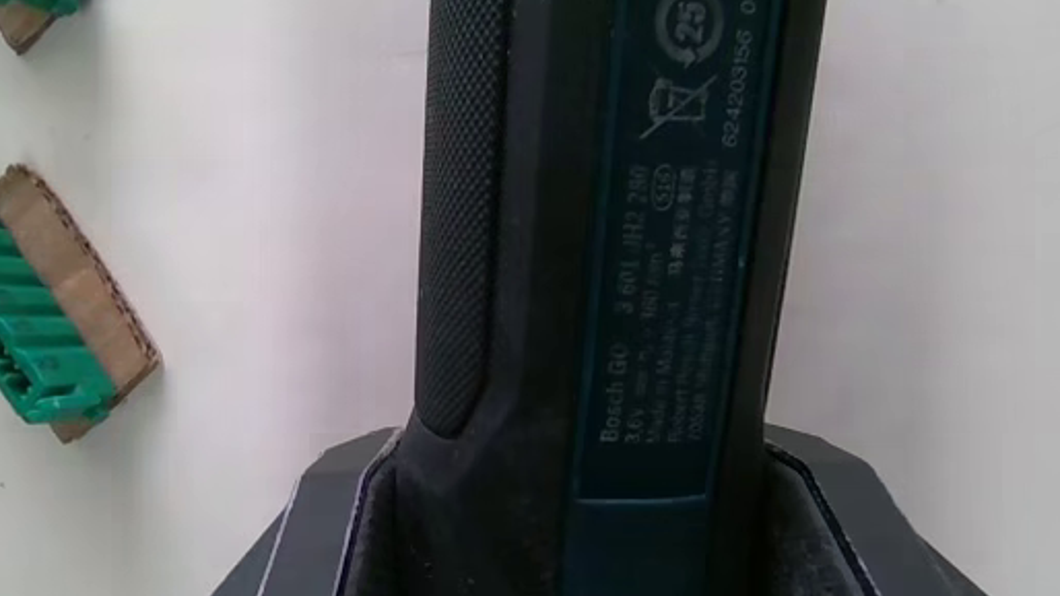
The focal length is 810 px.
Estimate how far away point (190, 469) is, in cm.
13.1
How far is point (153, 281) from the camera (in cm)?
12.9
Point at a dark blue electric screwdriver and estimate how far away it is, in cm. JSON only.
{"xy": [623, 50], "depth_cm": 6.0}
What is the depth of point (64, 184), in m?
0.133
